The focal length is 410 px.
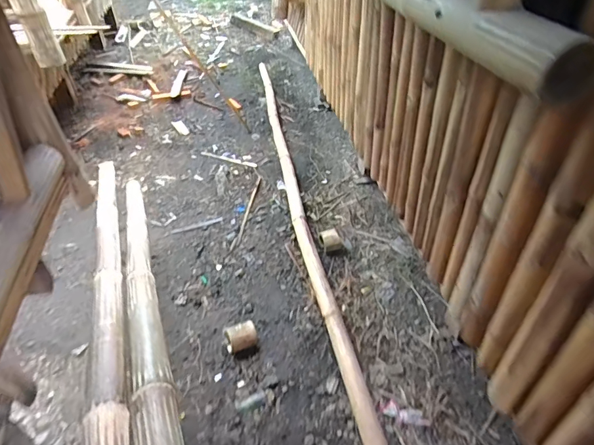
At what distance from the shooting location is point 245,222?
2.087 m

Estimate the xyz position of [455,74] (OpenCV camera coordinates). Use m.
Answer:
(0.269, -0.253, 0.670)

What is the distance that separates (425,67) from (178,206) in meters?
1.641

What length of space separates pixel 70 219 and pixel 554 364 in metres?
2.090

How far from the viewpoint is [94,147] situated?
2.655 m

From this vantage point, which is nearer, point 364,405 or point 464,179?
point 464,179

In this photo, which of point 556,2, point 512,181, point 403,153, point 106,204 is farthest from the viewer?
point 106,204

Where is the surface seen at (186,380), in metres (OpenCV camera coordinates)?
(-0.376, 0.542, 1.480)

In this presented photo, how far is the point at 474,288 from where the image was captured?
728 millimetres

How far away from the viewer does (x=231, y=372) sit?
1.518 meters

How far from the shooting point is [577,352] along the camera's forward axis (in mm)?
508

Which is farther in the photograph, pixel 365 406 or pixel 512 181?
pixel 365 406

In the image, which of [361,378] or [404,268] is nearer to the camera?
[361,378]

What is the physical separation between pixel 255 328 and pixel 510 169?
1.218m

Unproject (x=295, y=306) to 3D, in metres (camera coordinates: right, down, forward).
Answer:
(-0.002, 0.341, 1.707)

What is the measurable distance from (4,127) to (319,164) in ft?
6.763

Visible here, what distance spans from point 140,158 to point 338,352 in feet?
5.649

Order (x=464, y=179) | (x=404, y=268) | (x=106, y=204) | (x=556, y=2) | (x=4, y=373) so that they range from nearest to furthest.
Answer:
(x=556, y=2) < (x=464, y=179) < (x=4, y=373) < (x=106, y=204) < (x=404, y=268)

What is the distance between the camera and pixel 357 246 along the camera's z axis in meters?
2.097

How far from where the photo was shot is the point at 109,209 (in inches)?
49.02

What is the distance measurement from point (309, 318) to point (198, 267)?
0.552 metres

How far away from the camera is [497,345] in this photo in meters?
0.685

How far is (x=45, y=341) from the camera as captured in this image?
1601mm
